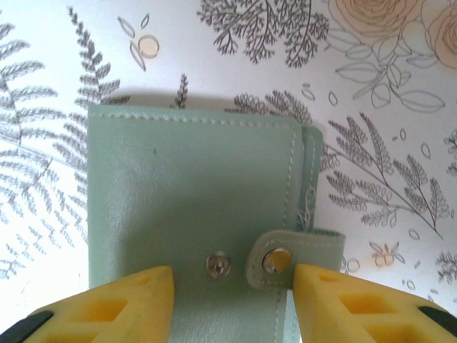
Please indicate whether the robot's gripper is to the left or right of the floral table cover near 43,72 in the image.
Right
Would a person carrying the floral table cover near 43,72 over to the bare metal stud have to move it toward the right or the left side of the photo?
Right
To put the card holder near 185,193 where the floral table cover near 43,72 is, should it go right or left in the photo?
Left
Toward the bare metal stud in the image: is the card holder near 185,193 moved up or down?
Down
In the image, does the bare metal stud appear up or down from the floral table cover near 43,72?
Down
